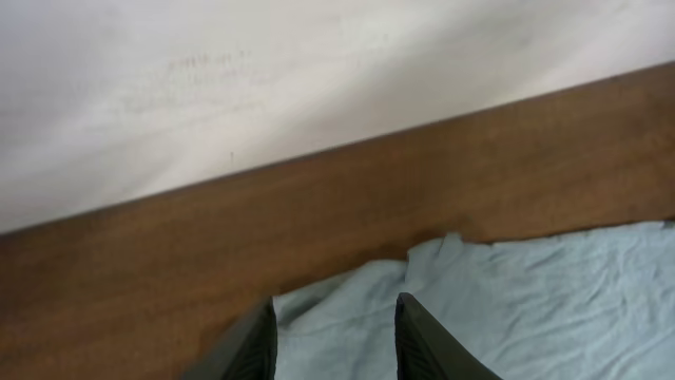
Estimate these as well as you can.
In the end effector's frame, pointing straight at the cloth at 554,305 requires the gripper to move down.
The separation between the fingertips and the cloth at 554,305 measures 11.4 in.
